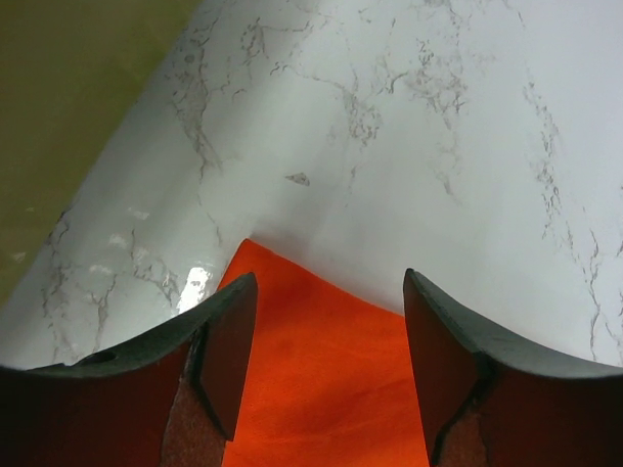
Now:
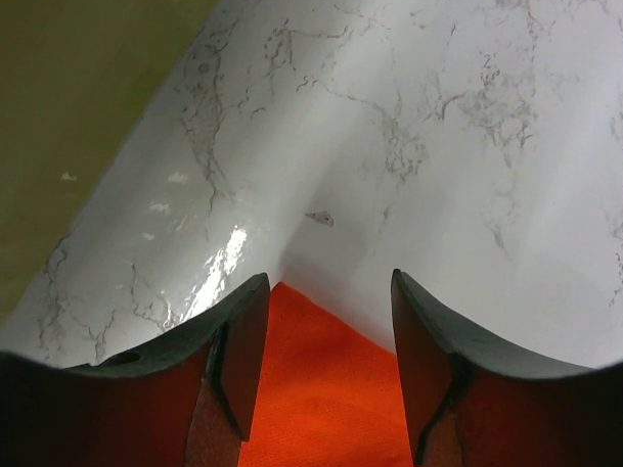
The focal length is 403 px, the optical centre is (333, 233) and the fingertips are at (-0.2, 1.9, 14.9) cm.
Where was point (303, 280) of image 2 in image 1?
[285, 234]
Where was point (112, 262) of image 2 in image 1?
[112, 230]
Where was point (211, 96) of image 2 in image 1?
[197, 81]
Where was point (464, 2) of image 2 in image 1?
[400, 1]
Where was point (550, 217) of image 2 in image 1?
[487, 167]
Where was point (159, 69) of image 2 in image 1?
[150, 61]
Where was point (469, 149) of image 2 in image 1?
[415, 116]
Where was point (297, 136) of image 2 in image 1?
[273, 111]
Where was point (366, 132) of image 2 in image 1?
[331, 106]
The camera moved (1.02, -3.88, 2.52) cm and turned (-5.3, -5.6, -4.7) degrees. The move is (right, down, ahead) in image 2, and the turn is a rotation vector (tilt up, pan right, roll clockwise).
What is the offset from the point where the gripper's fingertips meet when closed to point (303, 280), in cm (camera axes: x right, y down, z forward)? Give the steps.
Same point in image 1: (285, 234)
Lens distortion: small
Without the rotation = (285, 234) rotated by (5.3, 5.6, 4.7) degrees = (326, 194)
Shift in y = 194 - 280 = -86 px
Pixels from centre = 194 - 233 = -39 px
Depth = (focal length · move down - pixels from centre · move ahead) / shift = (403 · (-3.88) - (-39) · 2.52) / (-86) = (-1563.64 - (-98.28)) / (-86) = -1465.36 / (-86) = 17.0 cm
Right of the camera = (x - centre x) · depth / focal length = (303 - 333) · 17.0 / 403 = -1.3 cm
Down from the camera = (y - centre y) · depth / focal length = (280 - 233) · 17.0 / 403 = 2.0 cm
From the fingertips = (right, down, depth) - fingertips = (-1.3, 2.0, 17.0) - (-0.2, 1.9, 14.9) = (-1.1, 0.1, 2.1) cm
Is that point where the fingertips would close? maybe
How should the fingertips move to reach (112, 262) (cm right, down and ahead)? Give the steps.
Same point in image 1: (112, 230)
Lens distortion: small
Without the rotation = (112, 230) rotated by (5.3, 5.6, 4.7) degrees = (162, 178)
Shift in y = 178 - 262 = -84 px
Pixels from centre = 178 - 233 = -55 px
Depth = (focal length · move down - pixels from centre · move ahead) / shift = (403 · (-3.88) - (-55) · 2.52) / (-84) = (-1563.64 - (-138.6)) / (-84) = -1425.04 / (-84) = 17.0 cm
Right of the camera = (x - centre x) · depth / focal length = (112 - 333) · 17.0 / 403 = -9.3 cm
Down from the camera = (y - centre y) · depth / focal length = (262 - 233) · 17.0 / 403 = 1.2 cm
From the fingertips = (right, down, depth) - fingertips = (-9.3, 1.2, 17.0) - (-0.2, 1.9, 14.9) = (-9.1, -0.7, 2.1) cm
Is that point where the fingertips would close? no
